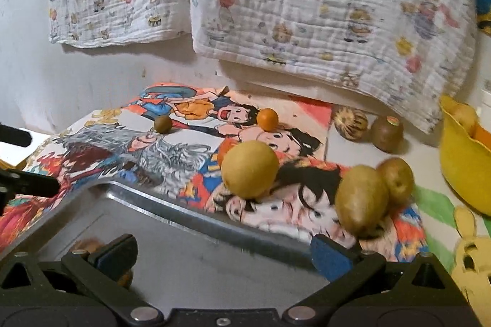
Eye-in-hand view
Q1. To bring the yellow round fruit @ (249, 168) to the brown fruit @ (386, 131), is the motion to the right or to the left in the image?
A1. Right

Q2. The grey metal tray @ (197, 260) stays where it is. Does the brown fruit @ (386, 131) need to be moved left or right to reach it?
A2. Left

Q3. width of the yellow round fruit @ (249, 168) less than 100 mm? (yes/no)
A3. Yes

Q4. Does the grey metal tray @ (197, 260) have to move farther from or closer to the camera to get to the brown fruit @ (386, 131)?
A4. Farther

